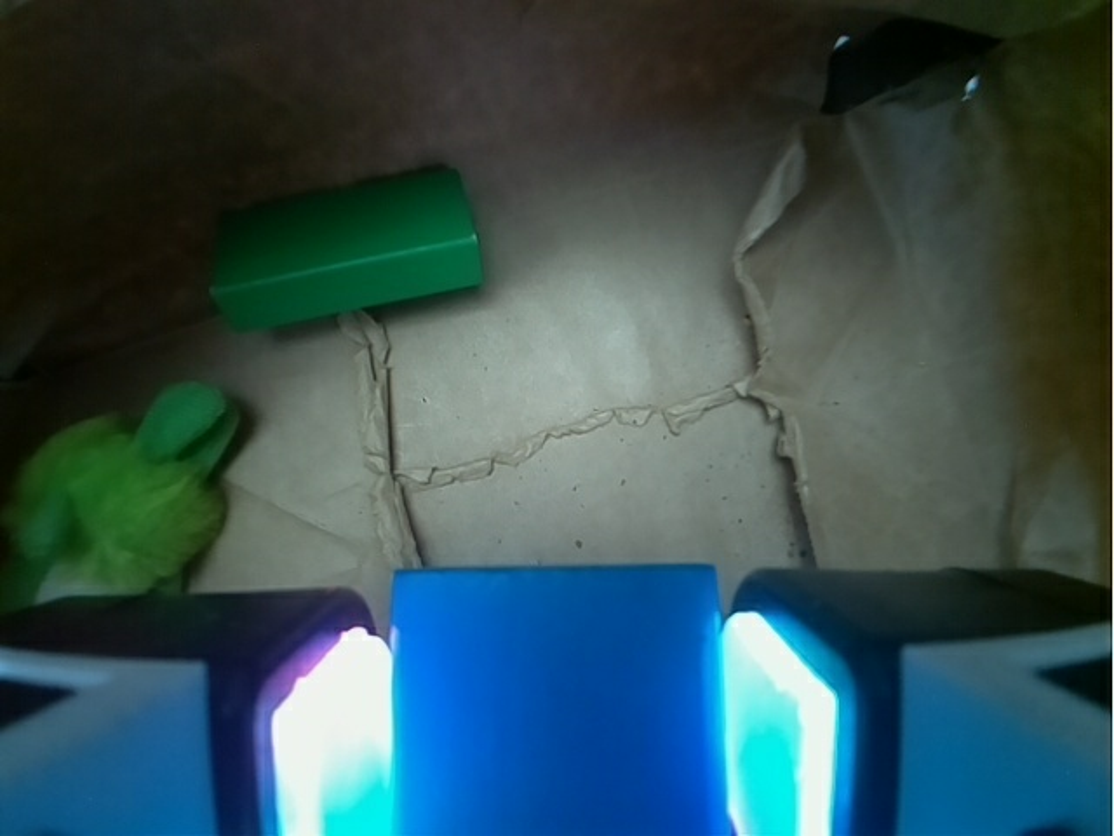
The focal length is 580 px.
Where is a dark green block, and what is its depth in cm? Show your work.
Location: (348, 246)
Edge pixels: (213, 275), (474, 222)
Size in the image = sqrt((474 - 213)^2 + (275 - 222)^2) = 266 px
Physical size ≈ 6.4 cm
Distance from the camera = focal length * physical size / size in the image = 580 * 6.4 / 266 = 14.0 cm
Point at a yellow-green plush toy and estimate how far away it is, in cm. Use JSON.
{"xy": [124, 495], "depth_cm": 12.6}
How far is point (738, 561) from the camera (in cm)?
15.9
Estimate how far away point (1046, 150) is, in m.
0.117
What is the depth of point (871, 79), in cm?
13.9
